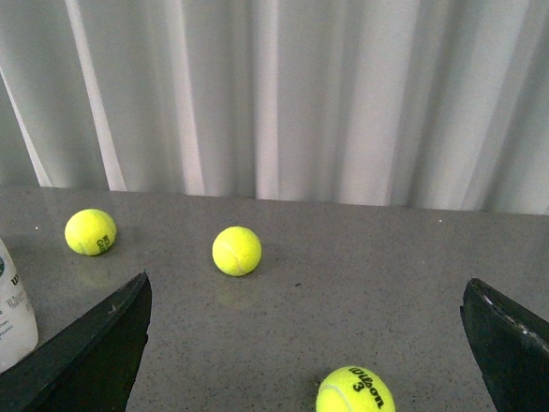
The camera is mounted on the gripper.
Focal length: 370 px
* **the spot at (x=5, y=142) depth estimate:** 71cm
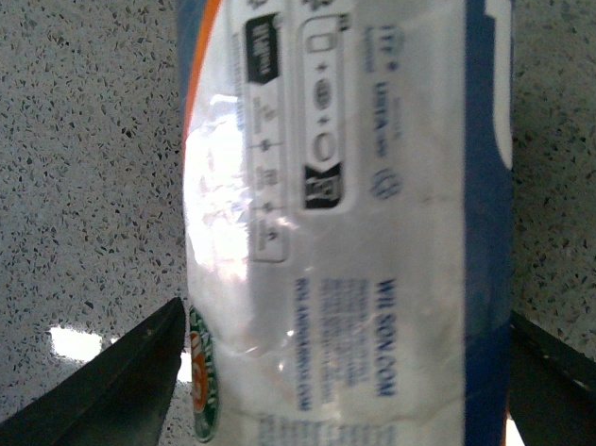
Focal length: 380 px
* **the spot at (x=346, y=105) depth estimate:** 6cm
